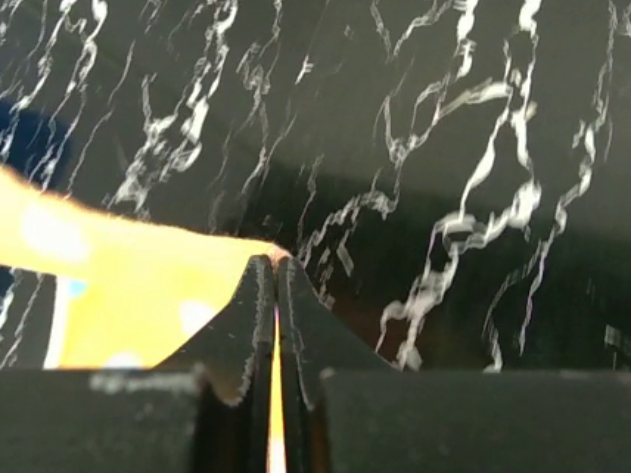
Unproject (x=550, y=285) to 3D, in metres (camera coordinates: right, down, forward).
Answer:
(0.110, 0.022, 0.280)

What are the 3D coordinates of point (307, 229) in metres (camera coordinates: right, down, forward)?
(-0.005, -0.005, 0.338)

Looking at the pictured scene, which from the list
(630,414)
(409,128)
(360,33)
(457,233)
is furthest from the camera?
(360,33)

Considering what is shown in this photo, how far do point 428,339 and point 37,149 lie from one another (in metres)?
0.347

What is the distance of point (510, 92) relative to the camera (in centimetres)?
30.7

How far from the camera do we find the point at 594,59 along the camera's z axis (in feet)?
0.961

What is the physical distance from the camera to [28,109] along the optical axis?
473 millimetres

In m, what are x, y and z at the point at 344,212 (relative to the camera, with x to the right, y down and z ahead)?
(0.016, -0.014, 0.331)

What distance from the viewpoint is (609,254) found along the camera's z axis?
0.272 m

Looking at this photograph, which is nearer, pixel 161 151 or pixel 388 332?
pixel 388 332

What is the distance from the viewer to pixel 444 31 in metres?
0.330

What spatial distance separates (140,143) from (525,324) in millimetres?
281

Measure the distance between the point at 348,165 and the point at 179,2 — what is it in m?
0.206

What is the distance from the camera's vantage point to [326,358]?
0.085 metres

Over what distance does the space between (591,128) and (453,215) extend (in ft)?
0.258

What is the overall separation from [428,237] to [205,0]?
0.249m

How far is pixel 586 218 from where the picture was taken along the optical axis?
279 millimetres

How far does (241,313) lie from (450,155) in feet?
0.761

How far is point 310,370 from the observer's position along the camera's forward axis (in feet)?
0.262

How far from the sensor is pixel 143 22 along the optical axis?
0.436 meters

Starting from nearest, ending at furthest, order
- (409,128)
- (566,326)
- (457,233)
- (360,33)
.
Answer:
(566,326) → (457,233) → (409,128) → (360,33)

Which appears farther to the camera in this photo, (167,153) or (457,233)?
(167,153)

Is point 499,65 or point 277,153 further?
point 277,153
